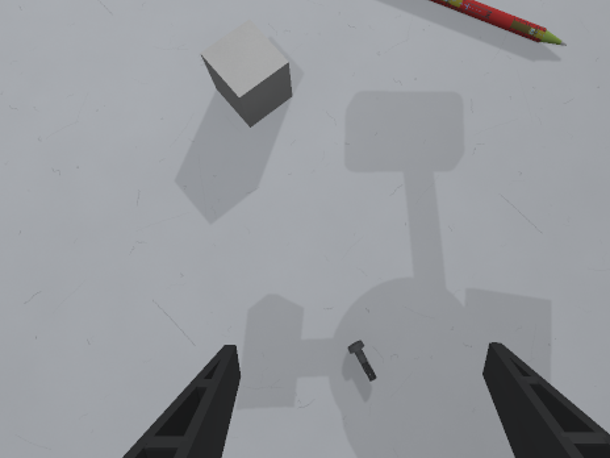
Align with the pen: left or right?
right

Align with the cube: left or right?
left

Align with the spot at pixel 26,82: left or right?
left

